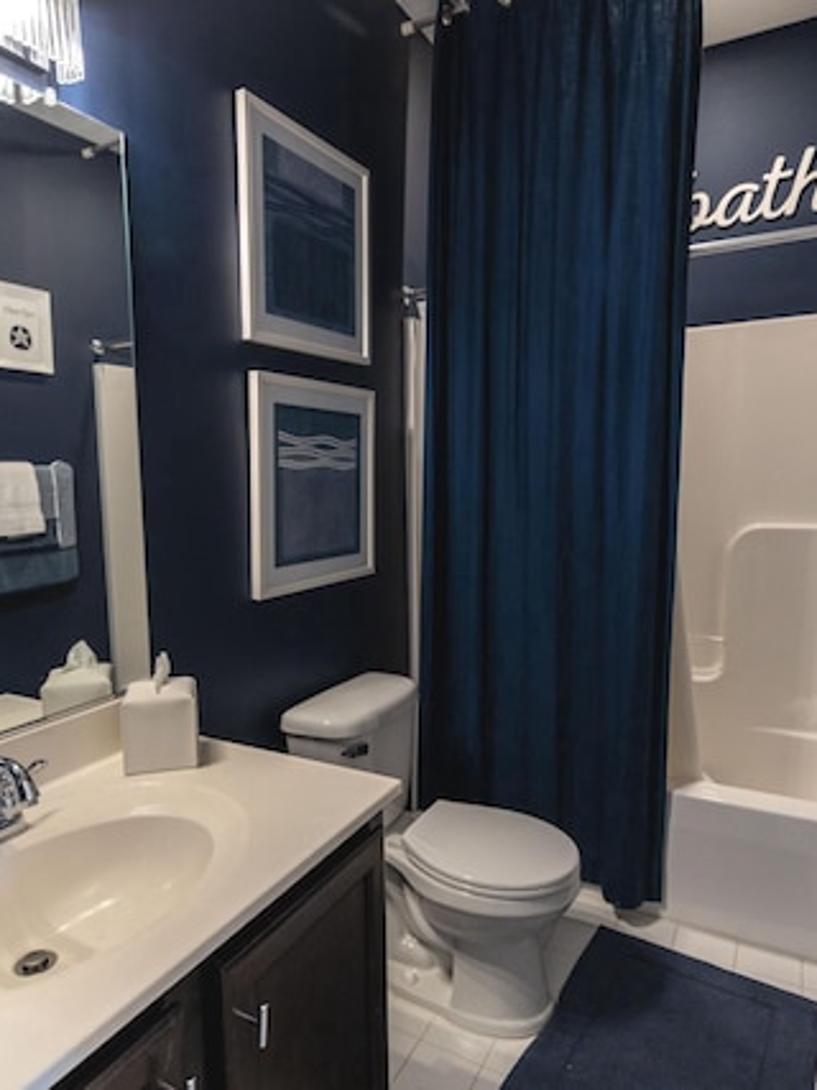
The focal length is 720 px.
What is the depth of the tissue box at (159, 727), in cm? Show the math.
Endpoints: (170, 677), (170, 772)
True size ≈ 17.4 cm
Size in the image = 772 - 677 = 95 px
Distance from the camera = focal length · true size / size in the image = 720 · 17.4 / 95 = 131.9 cm
